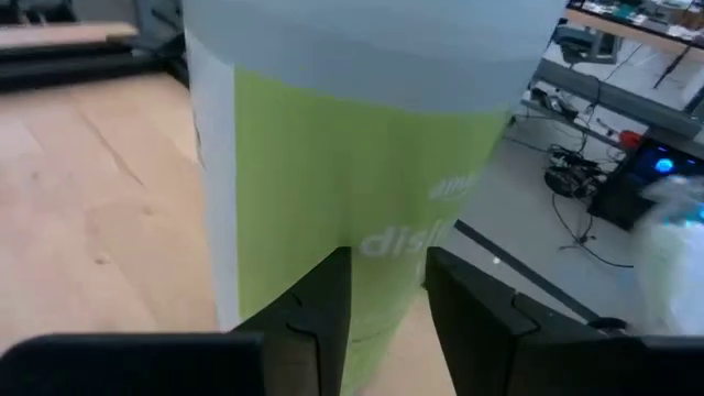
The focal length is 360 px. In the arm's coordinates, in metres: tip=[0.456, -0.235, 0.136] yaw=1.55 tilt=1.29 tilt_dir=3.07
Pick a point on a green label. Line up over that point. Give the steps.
Green label: at (385, 209)
Spot straight below the gripper: (388, 259)
Error right in the picture ~ -0.005 m
Error up in the picture ~ 0.002 m
Picture right, in the arm's axes = (cos(yaw), sin(yaw)) = (cos(1.55), sin(1.55)) = (0.021, 1.000)
Picture up, in the arm's axes = (-sin(yaw), cos(yaw)) = (-1.000, 0.021)
Move = error right * picture right + error up * picture up = -0.005 * (0.021, 1.000) + 0.002 * (-1.000, 0.021) = (-0.002, -0.005) m
Goal = tip + move = (0.456, -0.235) + (-0.002, -0.005) = (0.454, -0.240) m
Distance to move = sqrt((-0.002)**2 + (-0.005)**2) = 0.005 m
Already lined up (within 0.02 m)? 0.005 < 0.02, so yes
